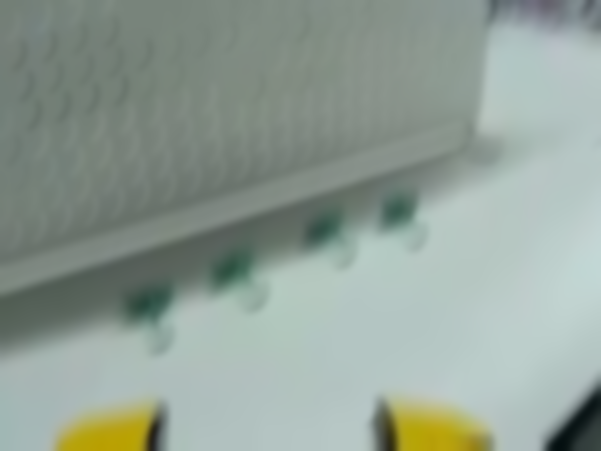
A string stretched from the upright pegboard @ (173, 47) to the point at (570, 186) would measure 49.1 cm.
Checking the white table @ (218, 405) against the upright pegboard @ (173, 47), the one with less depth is the white table.
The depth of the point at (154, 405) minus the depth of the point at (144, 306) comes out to -6.9 cm.
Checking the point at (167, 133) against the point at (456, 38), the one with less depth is the point at (167, 133).
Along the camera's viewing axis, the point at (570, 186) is 49.9 cm out.
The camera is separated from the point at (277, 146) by 44.8 cm.
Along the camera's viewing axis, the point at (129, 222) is 40.2 cm out.
